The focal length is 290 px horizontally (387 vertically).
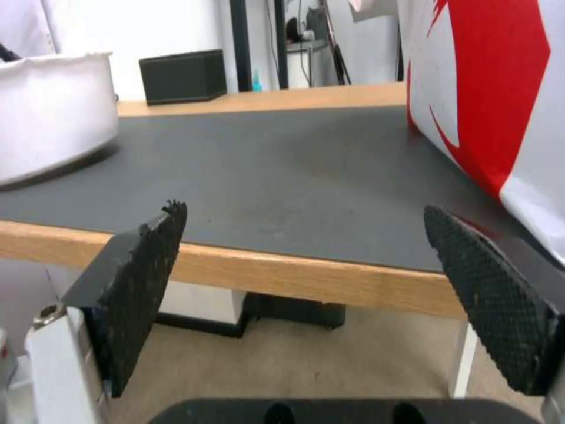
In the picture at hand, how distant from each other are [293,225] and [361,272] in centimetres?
6.6

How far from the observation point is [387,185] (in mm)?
285

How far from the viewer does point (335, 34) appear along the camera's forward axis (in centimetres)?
286.6

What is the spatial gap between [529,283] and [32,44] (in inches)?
53.20

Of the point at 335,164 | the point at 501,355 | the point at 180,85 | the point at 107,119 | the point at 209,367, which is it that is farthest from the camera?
the point at 209,367

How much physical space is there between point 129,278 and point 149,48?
3.293 ft

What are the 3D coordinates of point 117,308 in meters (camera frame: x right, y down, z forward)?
(-0.046, 0.020, 0.079)

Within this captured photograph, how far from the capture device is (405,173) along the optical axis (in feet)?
0.989

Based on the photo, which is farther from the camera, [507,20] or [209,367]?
[209,367]

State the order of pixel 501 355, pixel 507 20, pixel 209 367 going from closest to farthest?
pixel 501 355
pixel 507 20
pixel 209 367

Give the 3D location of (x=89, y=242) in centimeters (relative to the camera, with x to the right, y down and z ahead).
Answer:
(-18.4, 2.2, 27.0)

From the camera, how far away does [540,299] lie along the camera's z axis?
71mm

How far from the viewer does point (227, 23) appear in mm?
1058

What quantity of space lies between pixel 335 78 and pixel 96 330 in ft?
10.007

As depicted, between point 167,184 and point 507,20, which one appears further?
point 167,184

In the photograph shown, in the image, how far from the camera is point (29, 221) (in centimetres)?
30.1

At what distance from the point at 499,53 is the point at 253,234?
191 mm

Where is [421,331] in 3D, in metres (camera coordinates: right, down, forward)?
(0.544, 0.361, 1.137)

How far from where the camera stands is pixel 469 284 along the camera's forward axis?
3.83 inches

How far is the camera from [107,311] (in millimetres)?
75

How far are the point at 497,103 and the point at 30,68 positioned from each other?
46.3 cm

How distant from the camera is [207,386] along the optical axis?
1060 mm

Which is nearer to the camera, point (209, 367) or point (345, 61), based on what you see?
point (209, 367)
